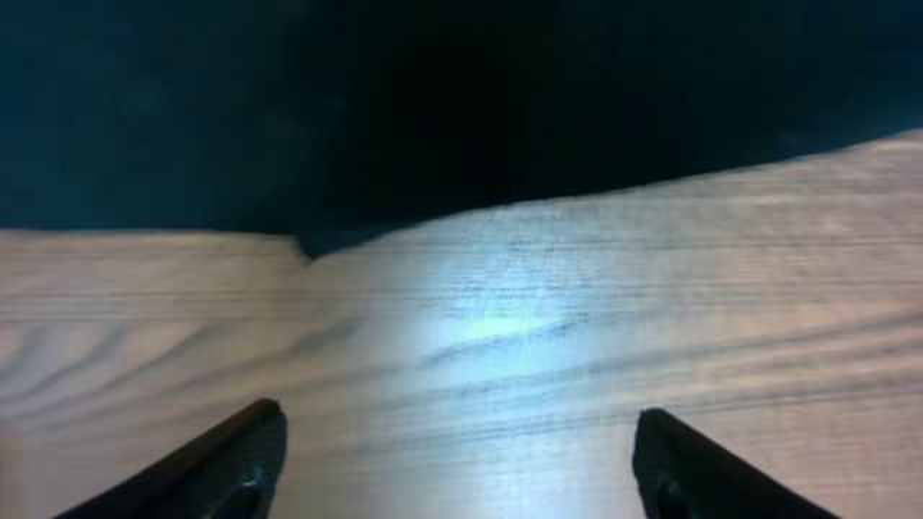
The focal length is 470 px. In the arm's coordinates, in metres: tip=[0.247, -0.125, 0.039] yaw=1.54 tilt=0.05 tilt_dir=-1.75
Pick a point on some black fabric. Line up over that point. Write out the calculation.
Black fabric: at (328, 121)
Going straight down, the gripper lands at: (468, 301)
Error right in the image ≈ -0.036 m
Error up in the image ≈ 0.052 m
Image right, in the arm's axes = (cos(yaw), sin(yaw)) = (cos(1.54), sin(1.54)) = (0.031, 1.000)
Image up, in the arm's axes = (-sin(yaw), cos(yaw)) = (-1.000, 0.031)
Move = error right * image right + error up * image up = -0.036 * (0.031, 1.000) + 0.052 * (-1.000, 0.031) = (-0.053, -0.034) m
New position = tip + move = (0.247, -0.125) + (-0.053, -0.034) = (0.194, -0.159) m
Length of the move = sqrt((-0.053)^2 + (-0.034)^2) = 0.063 m
Lined up before the move (within 0.02 m)? 0.063 >= 0.02, so no
